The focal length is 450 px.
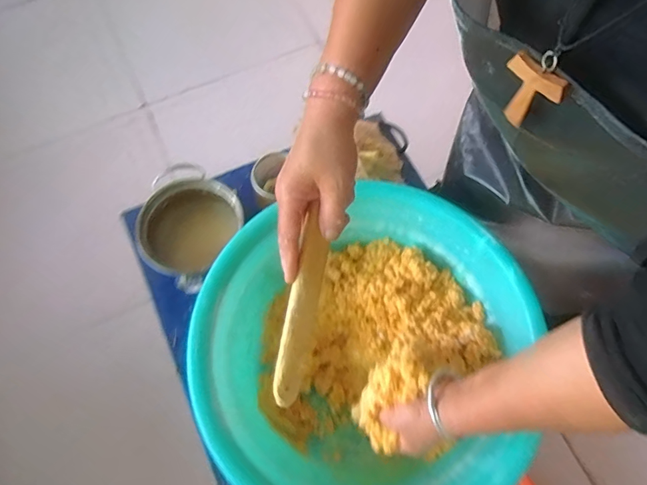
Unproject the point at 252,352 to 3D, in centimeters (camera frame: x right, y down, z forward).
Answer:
(-10.5, 16.2, 66.6)

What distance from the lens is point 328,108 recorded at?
377 mm

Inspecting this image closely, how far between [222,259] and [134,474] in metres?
0.75

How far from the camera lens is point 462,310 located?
2.087 ft

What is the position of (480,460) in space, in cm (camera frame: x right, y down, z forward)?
(18.4, 25.6, 53.1)

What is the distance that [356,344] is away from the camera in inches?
25.59

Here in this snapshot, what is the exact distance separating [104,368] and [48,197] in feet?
2.44

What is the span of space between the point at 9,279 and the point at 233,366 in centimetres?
129.5

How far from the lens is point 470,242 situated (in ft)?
2.00

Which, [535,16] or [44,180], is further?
[44,180]

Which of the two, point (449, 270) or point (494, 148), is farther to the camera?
point (449, 270)

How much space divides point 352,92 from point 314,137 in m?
0.05

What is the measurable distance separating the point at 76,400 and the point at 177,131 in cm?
82.7

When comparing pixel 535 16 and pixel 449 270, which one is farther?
pixel 449 270

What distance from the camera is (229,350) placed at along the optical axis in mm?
592

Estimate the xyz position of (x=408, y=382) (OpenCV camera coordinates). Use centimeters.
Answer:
(9.4, 15.3, 49.5)

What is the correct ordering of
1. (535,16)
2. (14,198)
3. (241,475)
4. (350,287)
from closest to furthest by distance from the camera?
(535,16) < (241,475) < (350,287) < (14,198)

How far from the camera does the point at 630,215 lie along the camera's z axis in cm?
25.5

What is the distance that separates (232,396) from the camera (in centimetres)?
56.9

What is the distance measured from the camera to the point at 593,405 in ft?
1.14

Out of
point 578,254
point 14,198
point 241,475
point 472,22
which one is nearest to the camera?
point 472,22

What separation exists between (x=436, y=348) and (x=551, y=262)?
0.19 m

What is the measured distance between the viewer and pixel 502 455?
0.51 m
